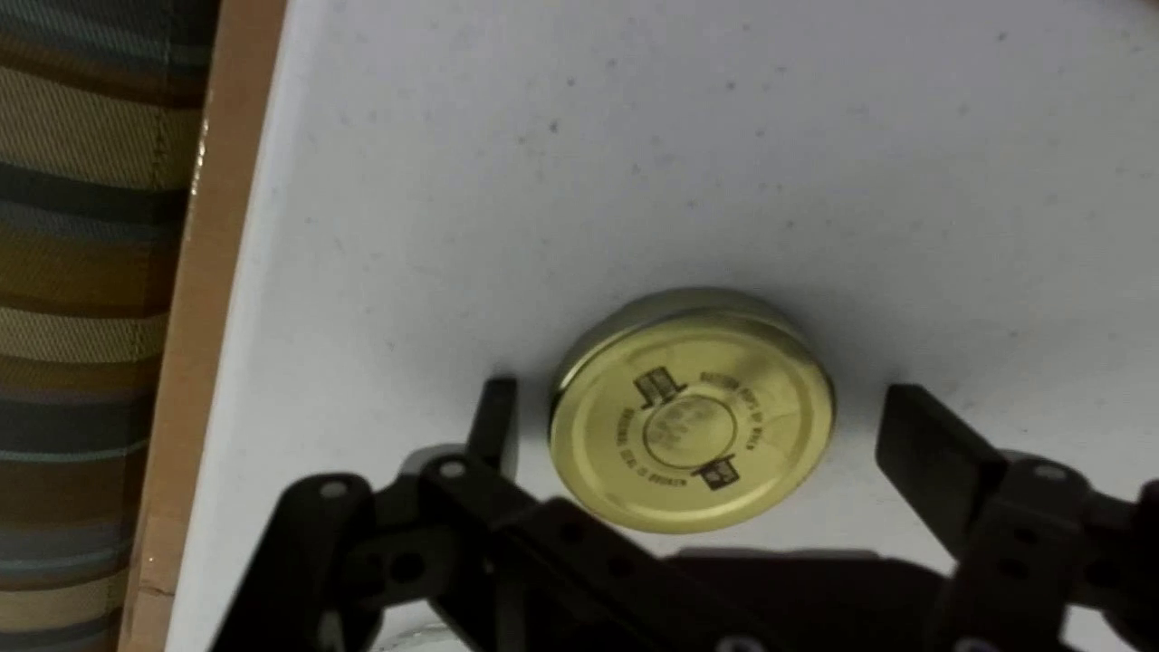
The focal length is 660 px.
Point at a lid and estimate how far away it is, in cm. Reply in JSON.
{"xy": [694, 415], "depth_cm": 15.5}
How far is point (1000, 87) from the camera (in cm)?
13.0
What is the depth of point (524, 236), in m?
0.14
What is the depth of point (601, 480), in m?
0.16
